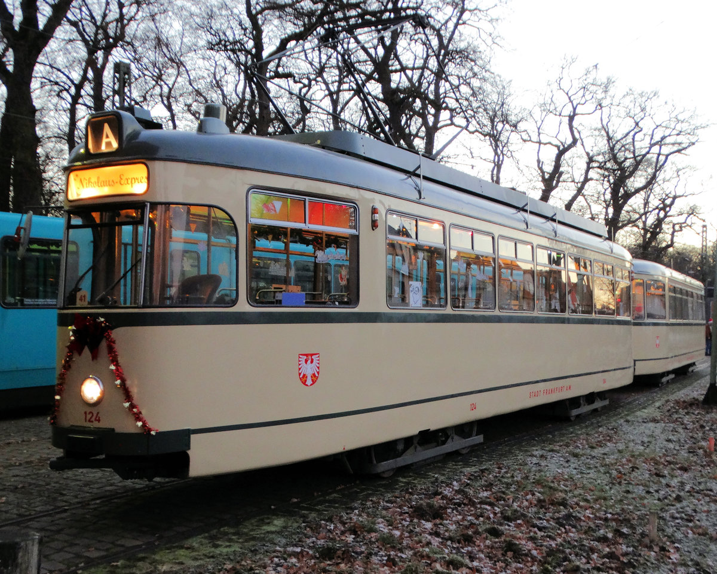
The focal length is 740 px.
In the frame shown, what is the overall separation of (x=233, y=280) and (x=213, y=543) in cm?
192

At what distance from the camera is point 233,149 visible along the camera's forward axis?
19.1 feet

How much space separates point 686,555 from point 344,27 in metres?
10.6

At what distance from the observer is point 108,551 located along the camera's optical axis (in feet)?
16.7

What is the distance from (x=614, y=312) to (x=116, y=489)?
9.56 metres

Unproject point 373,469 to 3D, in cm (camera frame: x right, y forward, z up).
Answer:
(15, 714, -177)

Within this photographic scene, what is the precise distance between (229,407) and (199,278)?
998 millimetres

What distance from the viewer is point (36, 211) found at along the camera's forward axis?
16.7 metres

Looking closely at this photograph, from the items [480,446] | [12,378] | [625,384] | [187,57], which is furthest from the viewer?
[187,57]

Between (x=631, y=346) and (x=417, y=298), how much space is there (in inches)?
324

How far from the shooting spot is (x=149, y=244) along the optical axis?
17.7 feet

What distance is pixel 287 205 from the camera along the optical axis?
605 centimetres

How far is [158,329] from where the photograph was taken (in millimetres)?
5320

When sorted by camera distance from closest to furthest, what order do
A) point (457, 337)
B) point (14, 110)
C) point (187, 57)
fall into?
point (457, 337), point (14, 110), point (187, 57)

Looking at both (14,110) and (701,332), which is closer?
(14,110)

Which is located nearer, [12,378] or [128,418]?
[128,418]

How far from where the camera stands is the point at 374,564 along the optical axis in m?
4.88

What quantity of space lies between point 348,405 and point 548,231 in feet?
18.6

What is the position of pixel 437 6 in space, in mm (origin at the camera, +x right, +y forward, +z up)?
(2235, 20797, 7920)

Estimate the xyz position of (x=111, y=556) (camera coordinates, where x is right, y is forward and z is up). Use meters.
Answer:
(-1.67, 4.97, -1.82)

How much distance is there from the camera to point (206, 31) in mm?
21062

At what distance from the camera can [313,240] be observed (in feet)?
20.3

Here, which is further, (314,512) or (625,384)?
(625,384)
